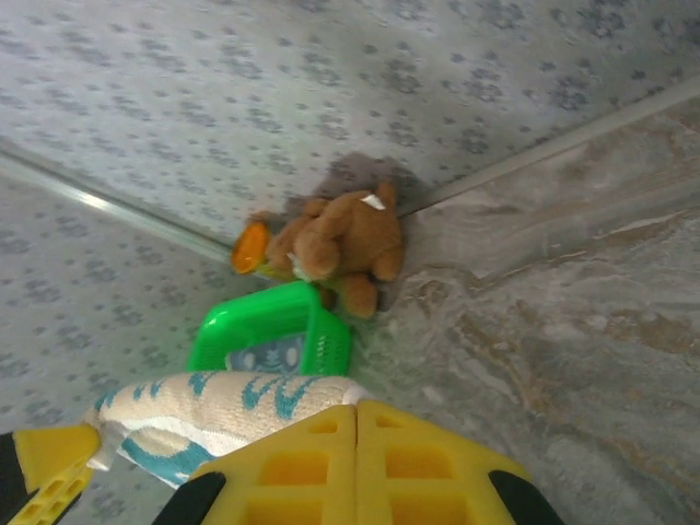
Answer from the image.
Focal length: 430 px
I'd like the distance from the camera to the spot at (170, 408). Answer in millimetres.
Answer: 164 millimetres
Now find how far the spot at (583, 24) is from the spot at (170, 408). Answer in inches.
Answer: 17.0 inches
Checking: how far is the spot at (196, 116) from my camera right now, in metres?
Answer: 0.544 metres
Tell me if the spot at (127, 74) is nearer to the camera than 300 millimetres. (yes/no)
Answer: no
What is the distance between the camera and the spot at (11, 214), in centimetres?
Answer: 65.9 centimetres
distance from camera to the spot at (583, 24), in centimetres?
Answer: 37.0 centimetres
